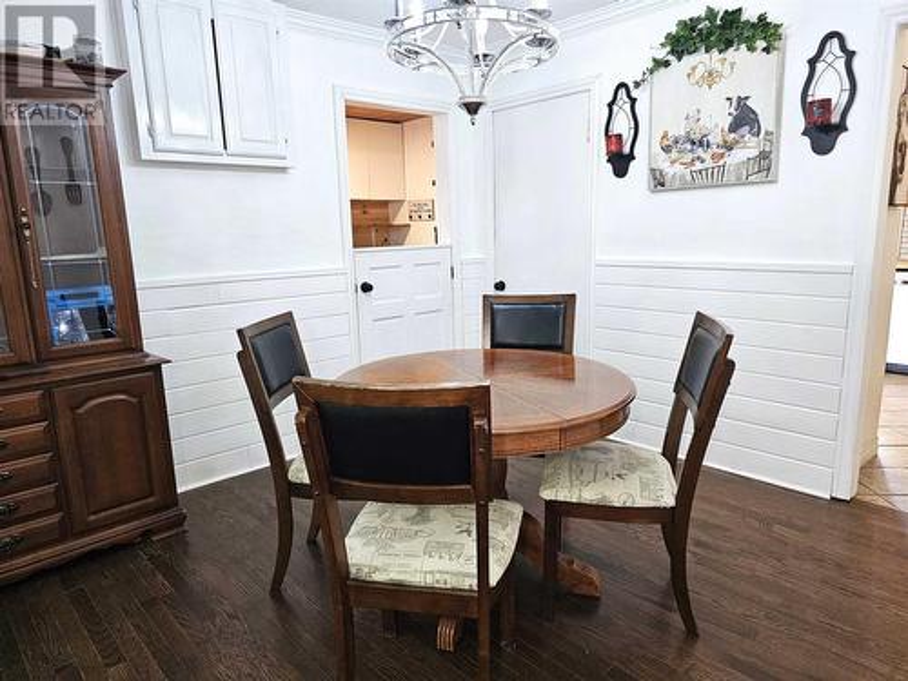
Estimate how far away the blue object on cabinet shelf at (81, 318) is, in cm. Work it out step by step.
Opposite edges: (48, 318), (116, 311)
Physical size ≈ 27.5 cm
Apparent size = √((116 - 48)² + (318 - 311)²) = 68 px
Focal length ≈ 590 px
Distance from the camera = focal length × physical size / apparent size = 590 × 27.5 / 68 = 238.6 cm
